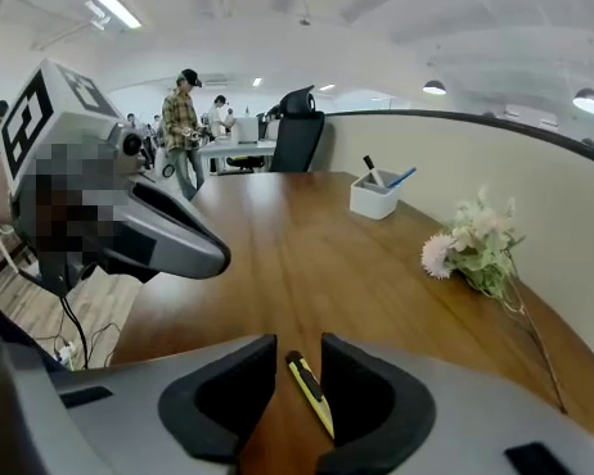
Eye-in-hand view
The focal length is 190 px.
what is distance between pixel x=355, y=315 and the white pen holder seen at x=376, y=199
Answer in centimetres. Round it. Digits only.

27

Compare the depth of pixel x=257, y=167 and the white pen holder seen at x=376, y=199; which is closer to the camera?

white pen holder seen at x=376, y=199

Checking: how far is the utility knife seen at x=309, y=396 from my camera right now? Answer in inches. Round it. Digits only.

5

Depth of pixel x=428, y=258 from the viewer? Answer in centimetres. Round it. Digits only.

25

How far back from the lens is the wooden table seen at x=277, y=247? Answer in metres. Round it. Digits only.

0.31

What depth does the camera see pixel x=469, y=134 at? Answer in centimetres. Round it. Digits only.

32

